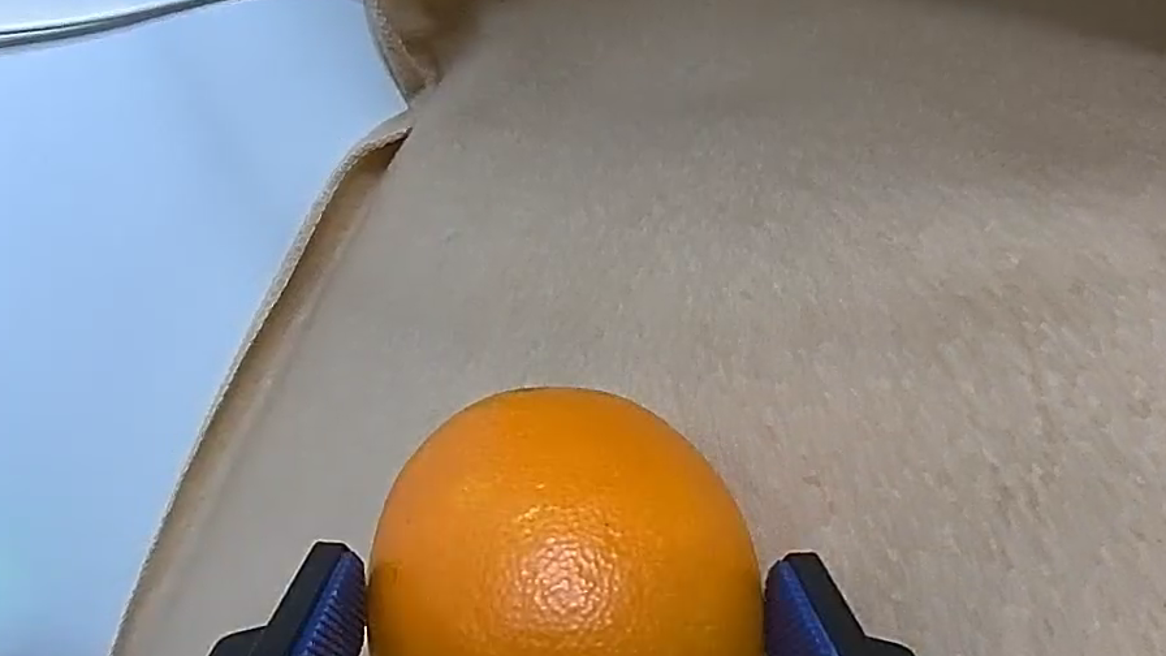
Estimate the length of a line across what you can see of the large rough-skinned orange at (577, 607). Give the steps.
Physical span ≈ 5.9 cm
Opposite edges: (369, 597), (760, 617)
Span in the image = √((760 - 369)² + (617 - 597)²) = 392 px
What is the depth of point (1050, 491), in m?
0.109
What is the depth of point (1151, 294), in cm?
10.5
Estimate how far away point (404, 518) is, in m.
0.116
